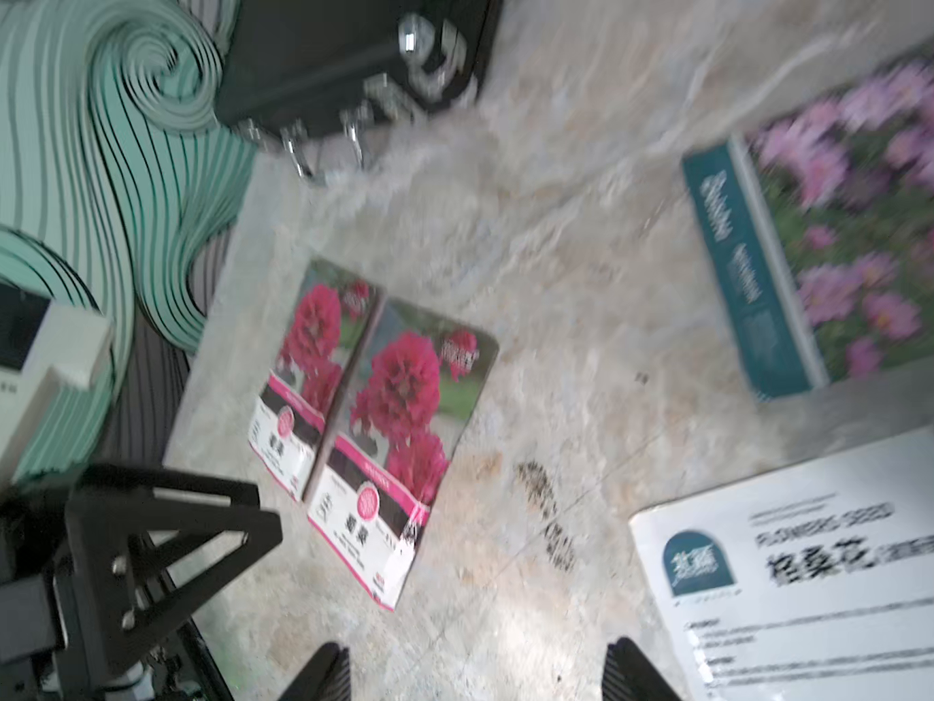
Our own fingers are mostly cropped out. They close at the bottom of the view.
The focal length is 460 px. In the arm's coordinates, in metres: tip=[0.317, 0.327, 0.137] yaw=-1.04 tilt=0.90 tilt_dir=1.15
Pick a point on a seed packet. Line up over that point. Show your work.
Seed packet: at (338, 299)
Where the gripper would land: (647, 589)
Error right in the image ≈ -0.219 m
Error up in the image ≈ 0.183 m
Image right, in the arm's axes = (cos(yaw), sin(yaw)) = (cos(-1.04), sin(-1.04)) = (0.506, -0.862)
Image up, in the arm's axes = (-sin(yaw), cos(yaw)) = (0.862, 0.506)
Move = error right · image right + error up · image up = -0.219 · (0.506, -0.862) + 0.183 · (0.862, 0.506) = (0.047, 0.281) m
Goal = tip + move = (0.317, 0.327) + (0.047, 0.281) = (0.364, 0.608) m
Length of the move = √(0.047² + 0.281²) = 0.285 m
Lined up before moving (within 0.02 m)? 0.285 ≥ 0.02, so no
